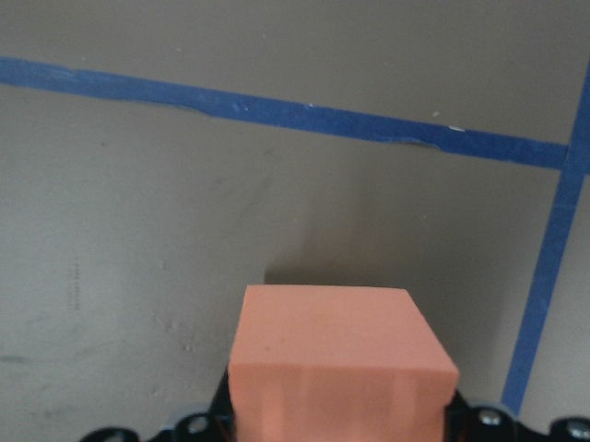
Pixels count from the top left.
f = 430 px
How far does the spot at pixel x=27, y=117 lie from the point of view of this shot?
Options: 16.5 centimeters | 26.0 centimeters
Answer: 16.5 centimeters
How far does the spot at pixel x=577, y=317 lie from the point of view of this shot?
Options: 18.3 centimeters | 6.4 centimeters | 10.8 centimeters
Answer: 18.3 centimeters
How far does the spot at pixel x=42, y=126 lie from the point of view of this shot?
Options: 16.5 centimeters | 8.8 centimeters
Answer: 16.5 centimeters
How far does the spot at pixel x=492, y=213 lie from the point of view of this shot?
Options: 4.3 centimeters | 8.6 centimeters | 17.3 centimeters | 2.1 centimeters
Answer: 17.3 centimeters
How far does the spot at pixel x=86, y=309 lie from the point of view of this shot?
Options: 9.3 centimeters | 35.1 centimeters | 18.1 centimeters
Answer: 18.1 centimeters
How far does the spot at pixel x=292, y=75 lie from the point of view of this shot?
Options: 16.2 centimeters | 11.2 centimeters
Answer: 16.2 centimeters
